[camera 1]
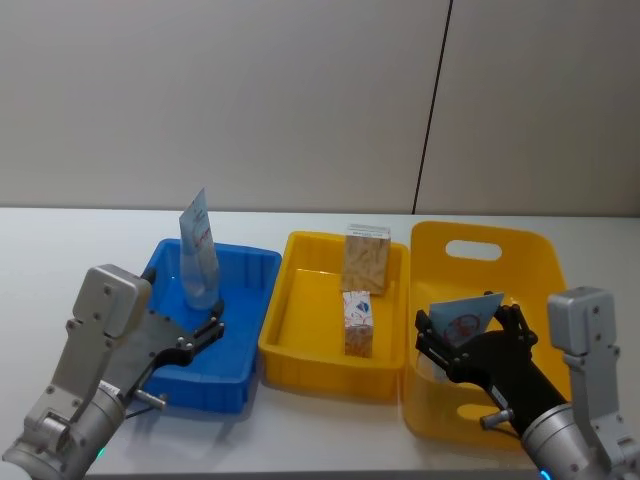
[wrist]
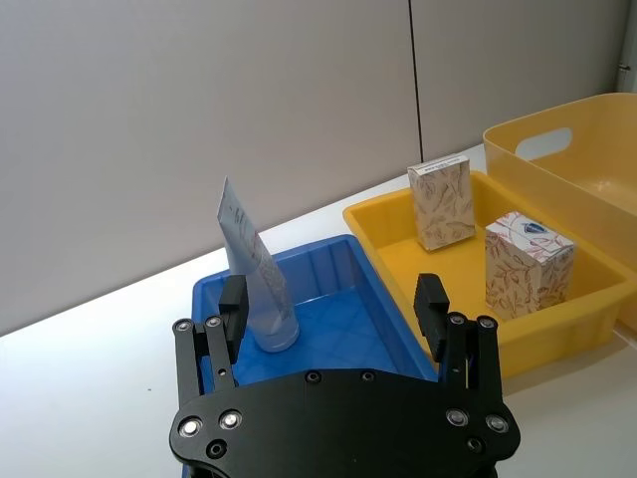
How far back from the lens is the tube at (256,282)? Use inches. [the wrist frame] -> roughly 11.5 inches
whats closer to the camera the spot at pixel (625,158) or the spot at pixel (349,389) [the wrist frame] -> the spot at pixel (349,389)
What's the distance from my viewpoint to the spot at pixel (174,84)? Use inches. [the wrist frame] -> roughly 16.0 inches
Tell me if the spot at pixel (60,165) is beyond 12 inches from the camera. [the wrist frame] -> yes
